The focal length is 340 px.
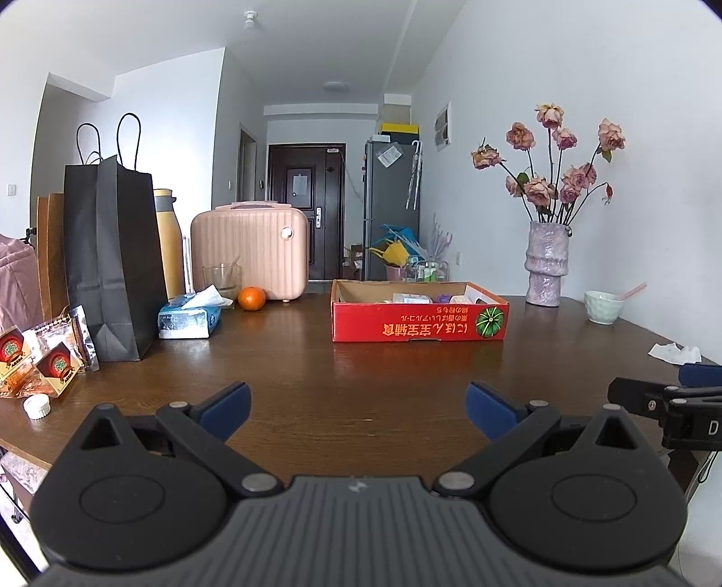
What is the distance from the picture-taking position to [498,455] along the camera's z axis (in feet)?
0.224

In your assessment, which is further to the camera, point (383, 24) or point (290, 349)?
point (383, 24)

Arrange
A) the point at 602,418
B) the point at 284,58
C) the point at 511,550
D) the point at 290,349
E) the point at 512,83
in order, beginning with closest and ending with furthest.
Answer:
the point at 511,550 < the point at 602,418 < the point at 290,349 < the point at 512,83 < the point at 284,58

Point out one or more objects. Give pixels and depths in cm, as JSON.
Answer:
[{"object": "dark wood table", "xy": [315, 370], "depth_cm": 47.6}, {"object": "black paper bag", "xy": [108, 262], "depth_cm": 41.3}, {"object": "red cardboard box", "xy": [419, 323], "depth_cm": 58.2}]

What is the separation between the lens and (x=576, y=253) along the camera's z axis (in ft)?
3.221

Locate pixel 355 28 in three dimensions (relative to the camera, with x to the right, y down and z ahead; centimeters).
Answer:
(-4.0, -235.7, 221.8)

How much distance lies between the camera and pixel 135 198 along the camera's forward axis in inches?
19.26

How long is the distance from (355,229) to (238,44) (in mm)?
3176

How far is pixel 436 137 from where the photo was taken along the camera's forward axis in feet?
8.407

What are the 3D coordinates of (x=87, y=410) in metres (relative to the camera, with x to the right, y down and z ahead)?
(-0.341, 0.136, 0.303)

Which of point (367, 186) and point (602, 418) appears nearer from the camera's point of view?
point (602, 418)

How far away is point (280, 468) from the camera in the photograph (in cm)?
26.9

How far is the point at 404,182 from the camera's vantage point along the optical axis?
3283mm

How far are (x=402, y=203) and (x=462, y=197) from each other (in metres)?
1.237

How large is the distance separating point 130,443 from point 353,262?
452.4 cm

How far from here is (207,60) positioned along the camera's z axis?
239.0 centimetres

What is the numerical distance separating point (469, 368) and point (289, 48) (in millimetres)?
3400

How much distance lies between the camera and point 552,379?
434 mm
